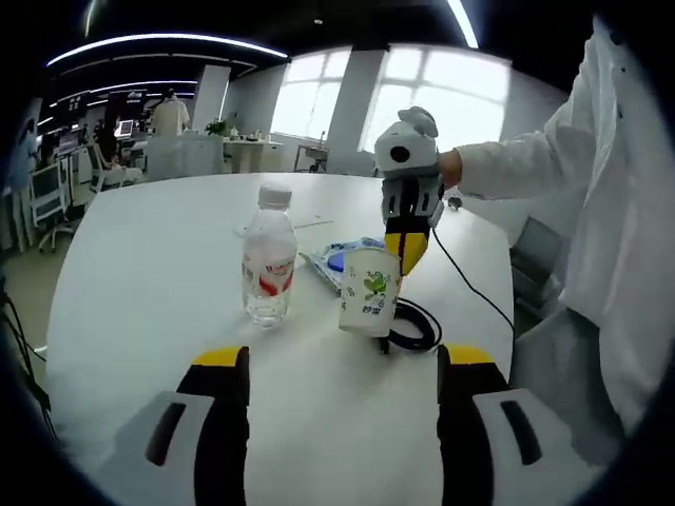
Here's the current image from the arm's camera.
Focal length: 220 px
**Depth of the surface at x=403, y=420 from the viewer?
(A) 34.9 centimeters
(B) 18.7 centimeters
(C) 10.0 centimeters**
(B) 18.7 centimeters

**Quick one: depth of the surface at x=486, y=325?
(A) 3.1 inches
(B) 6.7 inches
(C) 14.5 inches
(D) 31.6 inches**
(C) 14.5 inches

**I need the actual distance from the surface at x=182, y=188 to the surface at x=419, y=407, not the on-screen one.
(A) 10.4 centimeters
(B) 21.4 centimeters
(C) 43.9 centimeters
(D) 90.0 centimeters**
(D) 90.0 centimeters

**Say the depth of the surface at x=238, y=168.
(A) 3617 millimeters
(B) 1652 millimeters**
(A) 3617 millimeters

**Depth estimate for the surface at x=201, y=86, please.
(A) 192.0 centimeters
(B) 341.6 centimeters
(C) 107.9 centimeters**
(B) 341.6 centimeters

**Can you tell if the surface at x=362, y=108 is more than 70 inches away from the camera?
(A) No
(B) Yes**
(B) Yes

